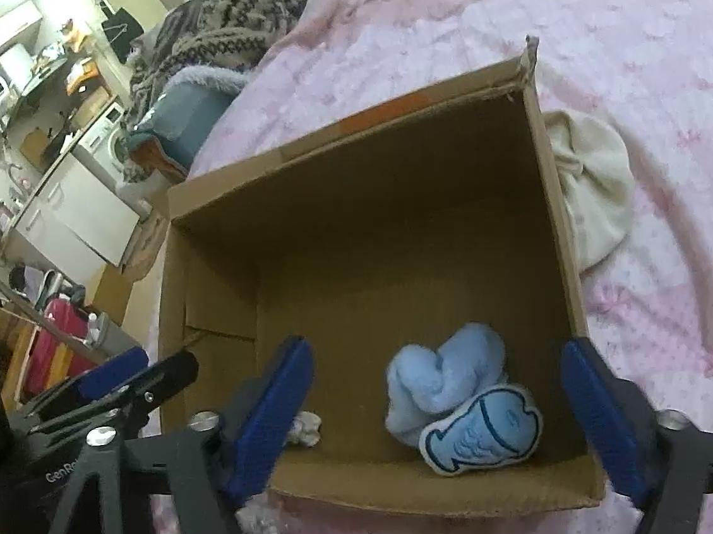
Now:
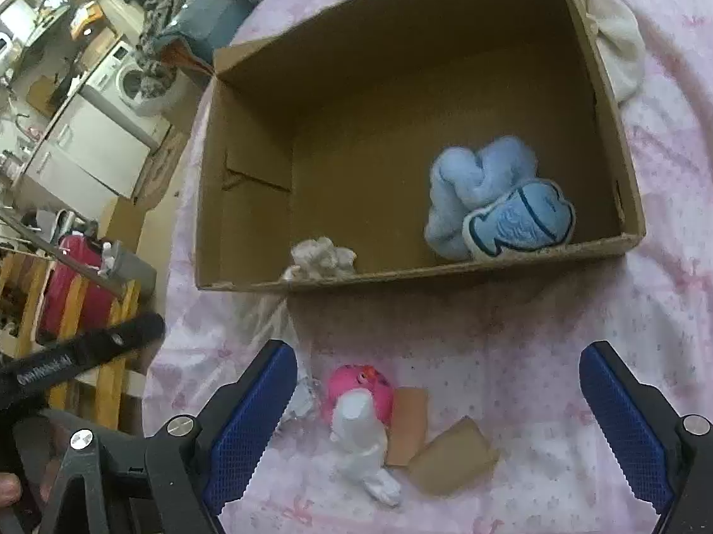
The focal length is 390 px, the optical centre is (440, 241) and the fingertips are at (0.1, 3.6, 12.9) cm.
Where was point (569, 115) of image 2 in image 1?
[544, 291]
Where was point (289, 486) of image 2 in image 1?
out of view
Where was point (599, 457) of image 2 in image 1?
out of view
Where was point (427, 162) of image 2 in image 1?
[385, 360]
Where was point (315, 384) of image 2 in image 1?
out of view
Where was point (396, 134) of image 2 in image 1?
[359, 299]
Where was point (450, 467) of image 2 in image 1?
out of view
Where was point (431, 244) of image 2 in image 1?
[391, 433]
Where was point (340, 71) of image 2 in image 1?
[299, 224]
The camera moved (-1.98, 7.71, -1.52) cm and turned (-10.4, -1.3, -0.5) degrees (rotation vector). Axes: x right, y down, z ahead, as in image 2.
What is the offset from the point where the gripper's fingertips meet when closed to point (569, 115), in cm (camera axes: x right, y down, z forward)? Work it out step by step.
Same point in image 1: (544, 291)
Lens distortion: too large to triangulate
Depth ≈ 25.3 cm
Right of the camera ≈ 9.0 cm
Down from the camera ≈ -8.9 cm
From the fingertips = (right, down, depth) - fingertips = (9.0, -8.9, 25.3) - (0.1, 3.6, 12.9) = (8.9, -12.5, 12.4) cm
Between the fingers? no
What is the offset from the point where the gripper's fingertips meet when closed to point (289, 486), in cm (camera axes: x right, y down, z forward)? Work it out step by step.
Same point in image 1: out of view, so can't triangulate
Depth ≈ 22.1 cm
Right of the camera ≈ -10.7 cm
Down from the camera ≈ 17.4 cm
From the fingertips = (right, down, depth) - fingertips = (-10.7, 17.4, 22.1) - (0.1, 3.6, 12.9) = (-10.8, 13.8, 9.2) cm
Between the fingers? no
